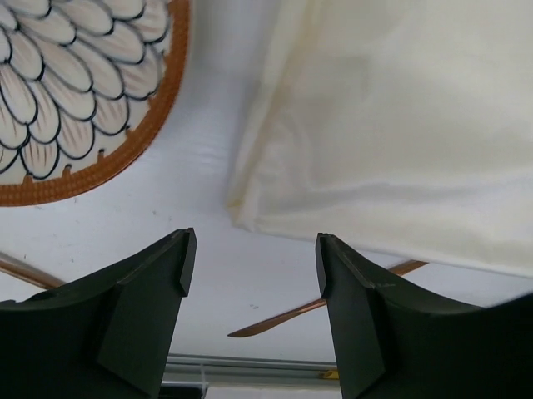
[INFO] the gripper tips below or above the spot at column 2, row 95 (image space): below
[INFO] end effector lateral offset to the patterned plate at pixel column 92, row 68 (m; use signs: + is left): 0.084
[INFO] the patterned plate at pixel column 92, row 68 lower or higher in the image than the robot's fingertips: higher
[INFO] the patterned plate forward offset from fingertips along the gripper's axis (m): 0.076
